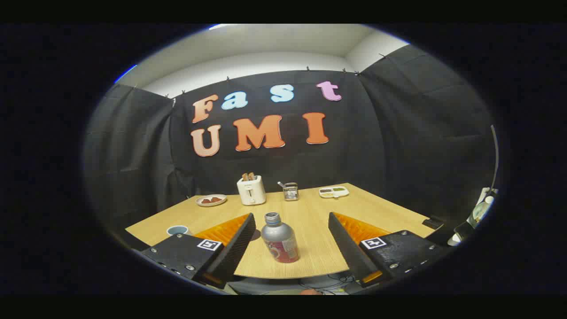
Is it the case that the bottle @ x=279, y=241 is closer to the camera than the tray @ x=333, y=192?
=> yep
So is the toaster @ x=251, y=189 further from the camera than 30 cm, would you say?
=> yep
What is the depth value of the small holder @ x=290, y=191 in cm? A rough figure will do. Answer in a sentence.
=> It's about 74 cm away.
